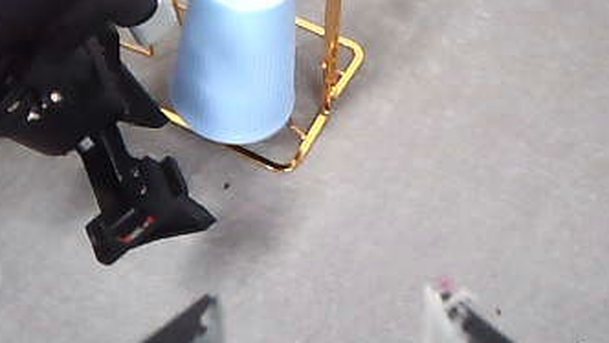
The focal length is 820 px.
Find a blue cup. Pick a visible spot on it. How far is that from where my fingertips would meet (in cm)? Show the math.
Where the fingertips would meet: at (338, 314), depth: about 13.4 cm
Blue cup: at (233, 83), depth: about 48.1 cm
Forward = object depth - fingertip depth = 48.1 - 13.4 = 34.7 cm
Right of the fingertips: about -6.1 cm
Down from the fingertips: about -6.8 cm
Straight-line distance = sqrt(forward^2 + right^2 + down^2) = sqrt(34.7^2 + (-6.1)^2 + (-6.8)^2) = 35.9 cm
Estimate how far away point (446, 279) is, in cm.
52.9
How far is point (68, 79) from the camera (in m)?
0.362
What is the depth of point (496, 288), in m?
0.528
